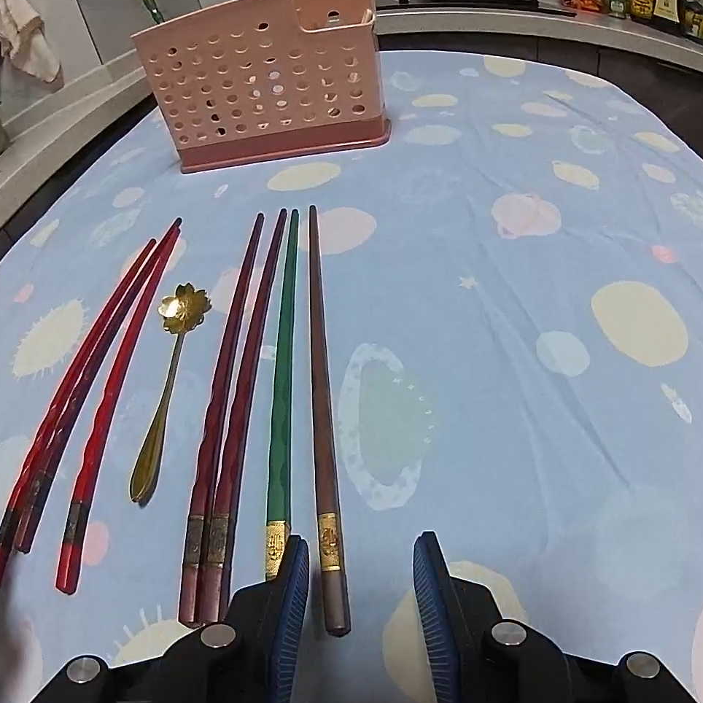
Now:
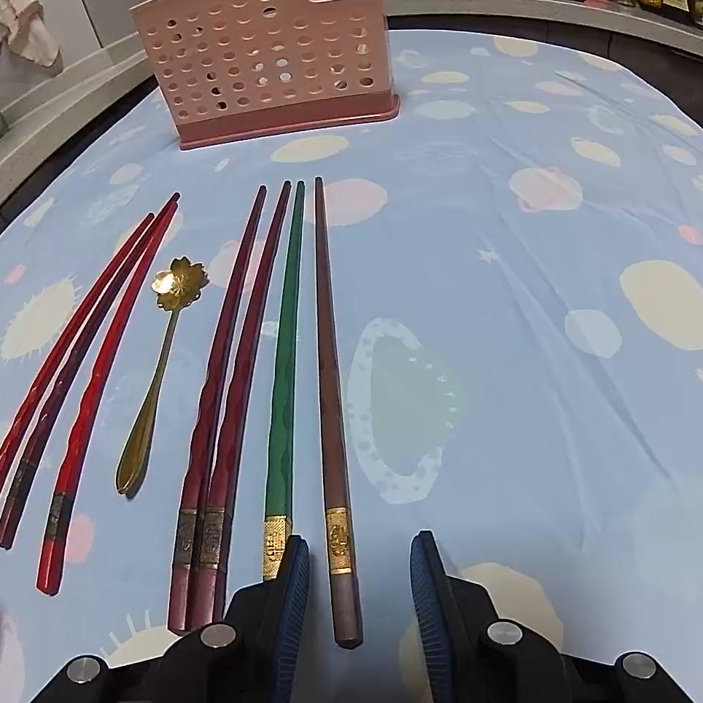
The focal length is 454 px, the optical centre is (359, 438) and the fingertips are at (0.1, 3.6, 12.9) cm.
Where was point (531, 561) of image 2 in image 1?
[500, 562]
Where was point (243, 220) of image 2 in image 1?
[242, 248]
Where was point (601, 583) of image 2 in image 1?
[563, 582]
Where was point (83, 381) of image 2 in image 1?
[96, 398]
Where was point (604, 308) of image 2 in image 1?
[574, 329]
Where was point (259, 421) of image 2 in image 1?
[259, 437]
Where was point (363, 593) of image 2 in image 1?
[350, 588]
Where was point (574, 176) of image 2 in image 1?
[552, 201]
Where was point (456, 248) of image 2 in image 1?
[438, 275]
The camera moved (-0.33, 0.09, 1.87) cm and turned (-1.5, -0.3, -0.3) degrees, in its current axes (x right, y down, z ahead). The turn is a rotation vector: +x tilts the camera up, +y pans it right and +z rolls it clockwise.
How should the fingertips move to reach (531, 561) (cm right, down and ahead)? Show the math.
Match in image 1: (500, 562)
Lens distortion: too large to triangulate
Estimated depth ≈ 11.8 cm
Right of the camera ≈ 4.8 cm
Down from the camera ≈ 3.5 cm
Offset = (right, down, depth) − fingertips = (4.8, 3.5, 11.8) − (0.1, 3.6, 12.9) = (4.7, -0.1, -1.1) cm
Between the fingers? maybe
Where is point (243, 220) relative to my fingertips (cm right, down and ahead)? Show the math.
Match in image 1: (242, 248)
Lens distortion: too large to triangulate
Estimated depth ≈ 22.1 cm
Right of the camera ≈ -6.3 cm
Down from the camera ≈ -11.9 cm
Offset = (right, down, depth) − fingertips = (-6.3, -11.9, 22.1) − (0.1, 3.6, 12.9) = (-6.4, -15.5, 9.2) cm
Between the fingers? no
